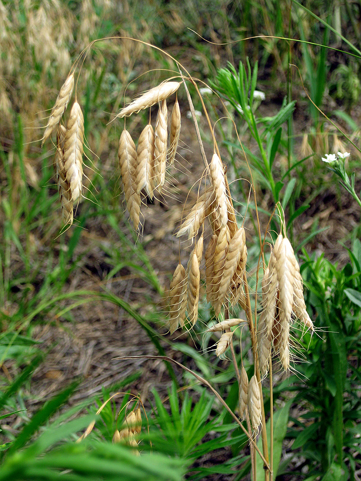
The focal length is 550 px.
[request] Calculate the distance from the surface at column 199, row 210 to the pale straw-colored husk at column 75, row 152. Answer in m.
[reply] 0.03 metres.
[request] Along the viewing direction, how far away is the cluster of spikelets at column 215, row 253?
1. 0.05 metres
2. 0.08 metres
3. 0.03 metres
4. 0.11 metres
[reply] 4
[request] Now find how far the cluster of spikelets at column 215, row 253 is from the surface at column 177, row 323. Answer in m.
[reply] 0.02 metres.
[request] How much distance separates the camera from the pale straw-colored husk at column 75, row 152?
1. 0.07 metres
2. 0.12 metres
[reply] 2
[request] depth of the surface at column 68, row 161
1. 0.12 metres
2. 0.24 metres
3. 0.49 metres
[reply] 1
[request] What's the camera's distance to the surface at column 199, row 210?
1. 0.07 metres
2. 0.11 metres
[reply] 2
